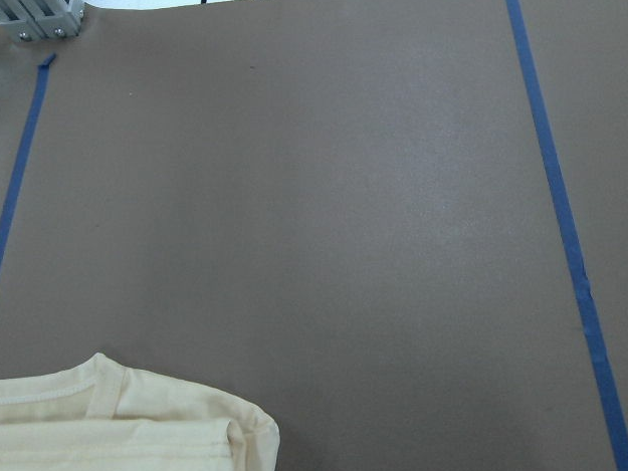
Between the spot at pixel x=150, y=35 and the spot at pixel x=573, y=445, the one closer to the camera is the spot at pixel x=573, y=445.
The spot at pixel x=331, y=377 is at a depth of 28.2 centimetres.
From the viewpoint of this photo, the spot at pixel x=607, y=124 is 32.8 centimetres away.
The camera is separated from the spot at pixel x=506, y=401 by 26.7 centimetres.
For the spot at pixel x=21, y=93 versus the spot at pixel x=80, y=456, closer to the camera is the spot at pixel x=80, y=456.
